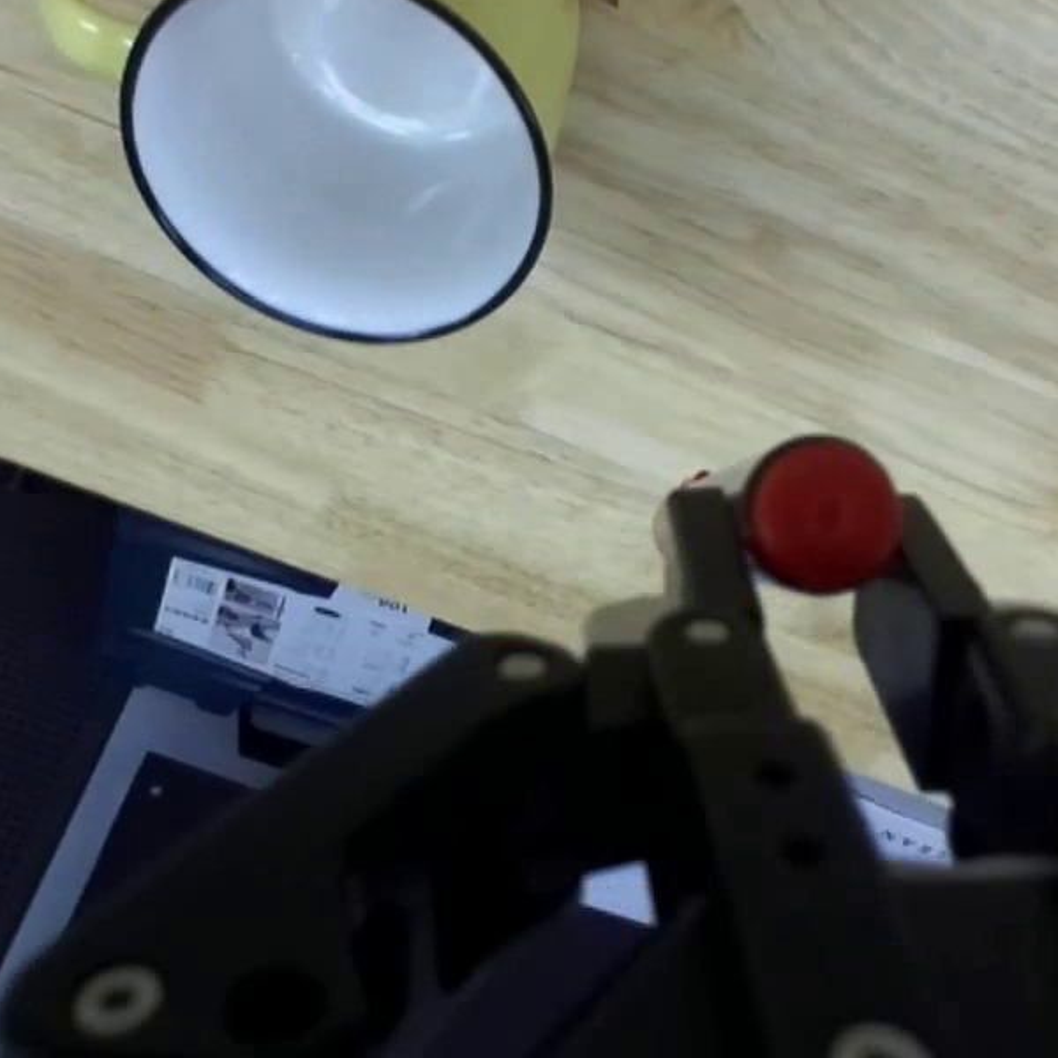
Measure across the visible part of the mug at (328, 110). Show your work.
Real size ≈ 11.1 cm
Endpoints: (132, 174), (577, 31)
Apparent size = √((577 - 132)² + (174 - 31)²) = 467 px
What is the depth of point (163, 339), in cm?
45.7
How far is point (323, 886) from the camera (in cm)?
9.2
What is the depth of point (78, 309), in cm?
45.3
